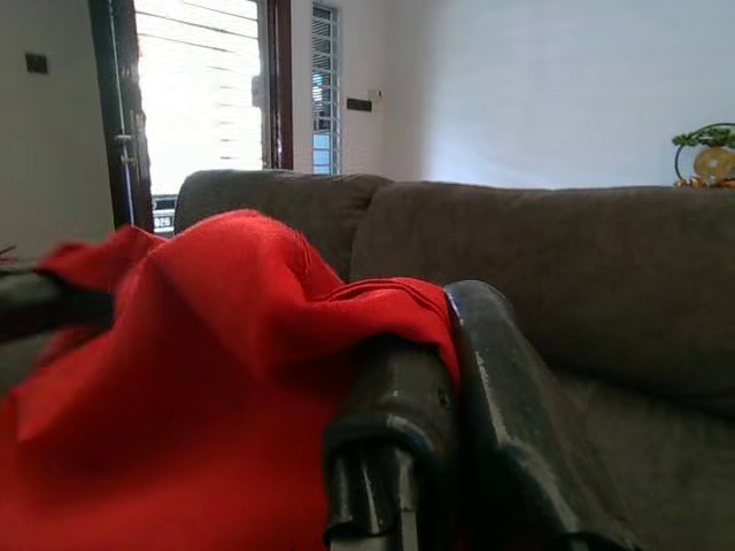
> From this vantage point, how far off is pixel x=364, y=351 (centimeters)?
6.3 cm
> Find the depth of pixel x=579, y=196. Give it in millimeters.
518 mm
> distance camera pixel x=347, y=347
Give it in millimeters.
65 mm
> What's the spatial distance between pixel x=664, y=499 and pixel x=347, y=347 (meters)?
0.488 m
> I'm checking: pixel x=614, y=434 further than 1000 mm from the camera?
nope
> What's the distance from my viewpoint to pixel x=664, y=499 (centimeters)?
41.9 cm
